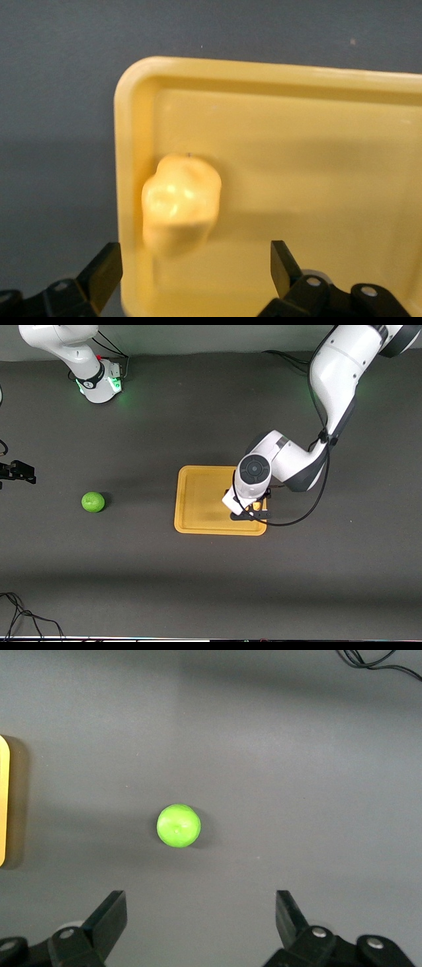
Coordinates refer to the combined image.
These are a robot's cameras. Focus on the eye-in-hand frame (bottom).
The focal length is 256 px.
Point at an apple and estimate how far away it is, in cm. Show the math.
Pixel: (179, 826)
Opposite edges: (156, 826), (200, 826)
Apparent size = 200 - 156 = 44 px
True size: about 7.5 cm
Depth = focal length * true size / apparent size = 256 * 7.5 / 44 = 43.6 cm
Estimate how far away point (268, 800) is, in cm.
48.5
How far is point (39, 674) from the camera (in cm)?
44.7
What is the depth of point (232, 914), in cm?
52.7
